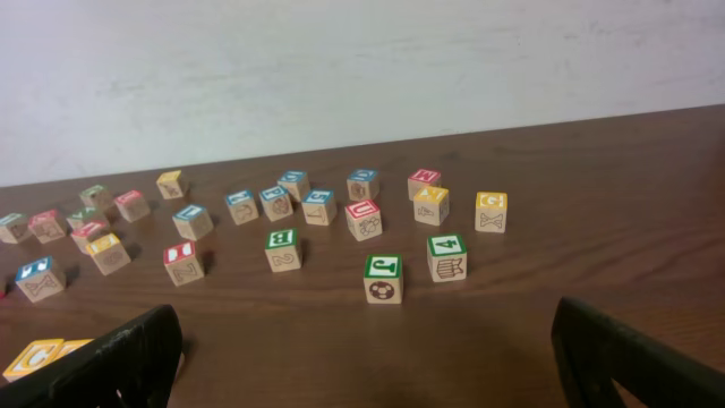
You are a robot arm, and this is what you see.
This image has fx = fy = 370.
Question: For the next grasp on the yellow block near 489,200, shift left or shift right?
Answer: Right

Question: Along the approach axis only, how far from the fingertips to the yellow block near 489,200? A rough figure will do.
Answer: 27 centimetres

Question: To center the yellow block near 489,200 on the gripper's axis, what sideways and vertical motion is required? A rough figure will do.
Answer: 13 centimetres to the right, 8 centimetres down

